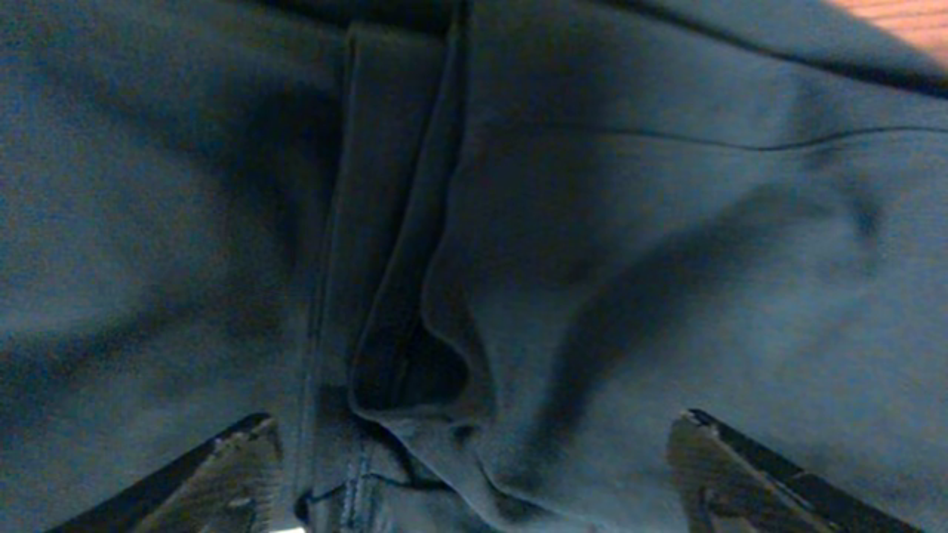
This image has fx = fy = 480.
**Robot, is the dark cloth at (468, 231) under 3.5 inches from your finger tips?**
yes

